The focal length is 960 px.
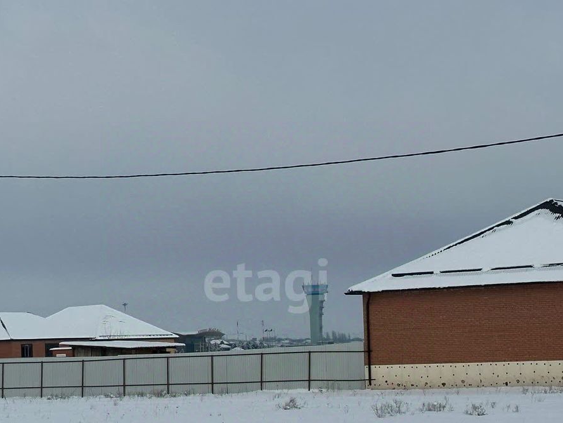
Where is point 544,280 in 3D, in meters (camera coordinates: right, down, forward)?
(10.14, 2.66, 37.16)

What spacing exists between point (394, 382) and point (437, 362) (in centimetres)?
212

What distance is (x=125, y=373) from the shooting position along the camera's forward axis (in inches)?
1945

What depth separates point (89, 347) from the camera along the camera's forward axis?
5964 cm

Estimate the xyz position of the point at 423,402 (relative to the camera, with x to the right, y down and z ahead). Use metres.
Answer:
(4.19, 5.62, 28.25)

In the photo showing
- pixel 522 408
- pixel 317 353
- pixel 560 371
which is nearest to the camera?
pixel 522 408

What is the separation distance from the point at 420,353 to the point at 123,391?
15.8 meters

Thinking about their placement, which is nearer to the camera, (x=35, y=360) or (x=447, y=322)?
(x=447, y=322)

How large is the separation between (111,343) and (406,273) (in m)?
27.9

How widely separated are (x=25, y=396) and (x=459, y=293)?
896 inches

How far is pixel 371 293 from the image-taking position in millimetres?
40532

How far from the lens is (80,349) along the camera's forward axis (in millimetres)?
60500

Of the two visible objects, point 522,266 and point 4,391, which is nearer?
point 522,266

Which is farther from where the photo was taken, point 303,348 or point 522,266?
point 303,348

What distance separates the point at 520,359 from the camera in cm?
3777

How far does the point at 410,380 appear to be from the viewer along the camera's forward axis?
39.7 m

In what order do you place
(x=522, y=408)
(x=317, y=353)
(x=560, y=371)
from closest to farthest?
(x=522, y=408) < (x=560, y=371) < (x=317, y=353)

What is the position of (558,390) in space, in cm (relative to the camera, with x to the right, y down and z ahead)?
(984, 633, 3415)

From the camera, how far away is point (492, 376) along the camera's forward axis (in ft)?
125

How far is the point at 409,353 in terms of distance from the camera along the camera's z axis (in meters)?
39.9

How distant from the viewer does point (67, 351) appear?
243ft

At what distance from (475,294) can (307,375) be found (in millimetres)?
12005

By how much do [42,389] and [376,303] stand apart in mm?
19250
